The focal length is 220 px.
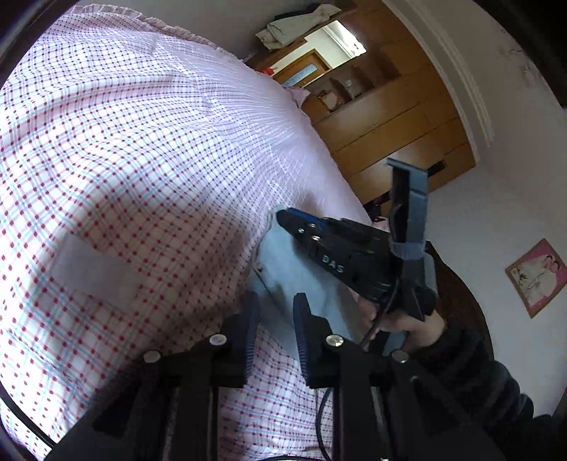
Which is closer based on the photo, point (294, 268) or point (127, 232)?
point (127, 232)

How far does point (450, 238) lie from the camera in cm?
170.3

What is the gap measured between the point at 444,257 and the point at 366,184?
1305 mm

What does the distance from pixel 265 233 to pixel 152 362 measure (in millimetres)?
153

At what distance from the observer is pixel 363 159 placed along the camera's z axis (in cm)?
233.9

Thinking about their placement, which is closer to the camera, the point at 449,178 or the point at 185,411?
the point at 185,411

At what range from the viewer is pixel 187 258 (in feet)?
0.400

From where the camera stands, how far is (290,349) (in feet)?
0.537

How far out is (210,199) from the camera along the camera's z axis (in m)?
0.160

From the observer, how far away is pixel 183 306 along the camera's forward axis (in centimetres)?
10.8

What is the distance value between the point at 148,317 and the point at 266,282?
0.101 meters

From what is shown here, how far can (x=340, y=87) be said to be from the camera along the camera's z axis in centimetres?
212.5

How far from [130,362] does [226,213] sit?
0.128m

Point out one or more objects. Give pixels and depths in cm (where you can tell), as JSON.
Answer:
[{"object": "pants", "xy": [301, 279]}, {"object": "bed", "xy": [141, 159], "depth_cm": 11.4}]

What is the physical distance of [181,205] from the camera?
13.4cm

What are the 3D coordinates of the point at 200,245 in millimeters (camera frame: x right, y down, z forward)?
(-49, 3, 134)

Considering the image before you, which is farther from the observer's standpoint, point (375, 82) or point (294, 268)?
point (375, 82)

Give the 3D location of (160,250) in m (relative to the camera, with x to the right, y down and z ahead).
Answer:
(-0.065, 0.006, 0.110)
